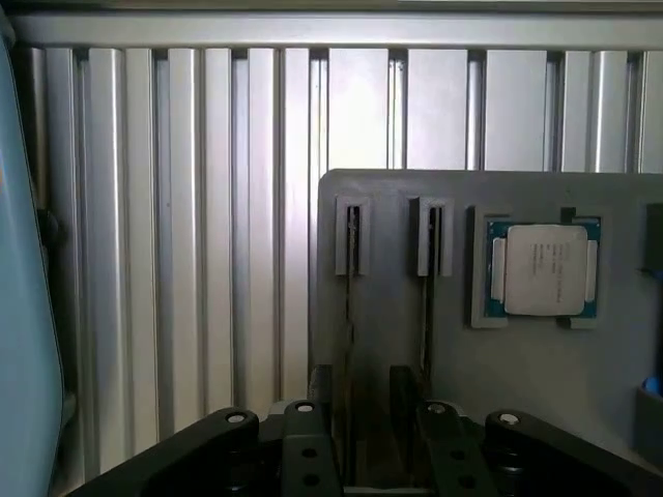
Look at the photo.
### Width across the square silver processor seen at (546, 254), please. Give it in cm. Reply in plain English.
Approximately 3.9 centimeters.

